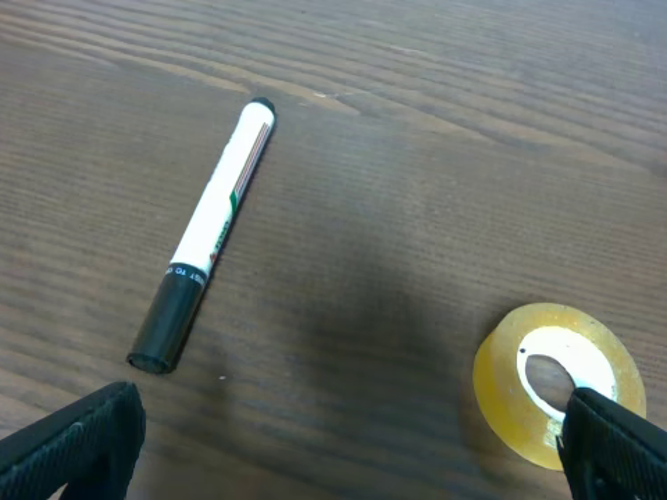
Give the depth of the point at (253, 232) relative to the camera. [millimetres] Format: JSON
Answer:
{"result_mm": 199}
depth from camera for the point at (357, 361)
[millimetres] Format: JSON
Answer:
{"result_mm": 170}
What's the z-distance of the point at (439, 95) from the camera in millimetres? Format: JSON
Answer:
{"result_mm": 260}
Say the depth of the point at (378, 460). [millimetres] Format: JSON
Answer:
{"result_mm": 152}
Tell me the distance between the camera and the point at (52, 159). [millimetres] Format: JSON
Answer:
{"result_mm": 214}
